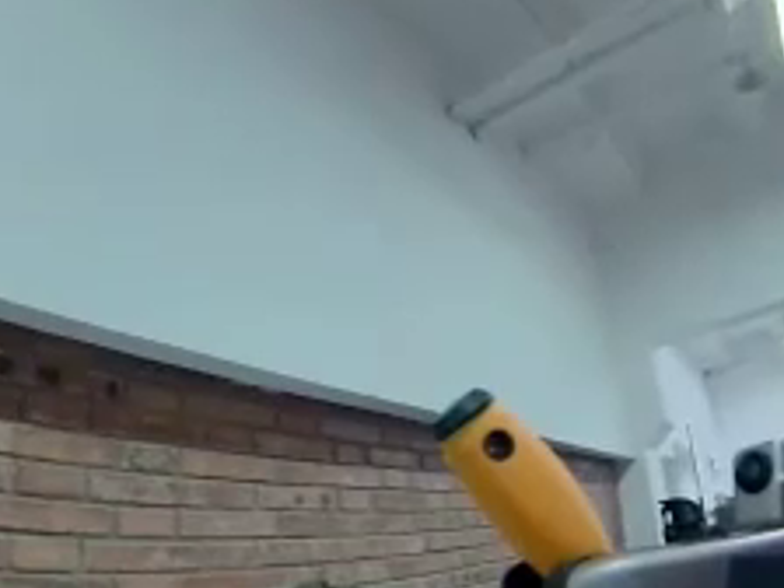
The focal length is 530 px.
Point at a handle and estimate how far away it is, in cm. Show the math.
Pixel: (505, 481)
Endpoints: (484, 516), (559, 458)
Size in pixels = sqrt((559 - 484)^2 + (516 - 458)^2) = 95 px
True size ≈ 2.6 cm
Depth = focal length * true size / size in pixels = 530 * 2.6 / 95 = 14.5 cm
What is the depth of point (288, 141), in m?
1.299
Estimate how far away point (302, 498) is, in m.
1.175
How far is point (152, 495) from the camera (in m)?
0.919
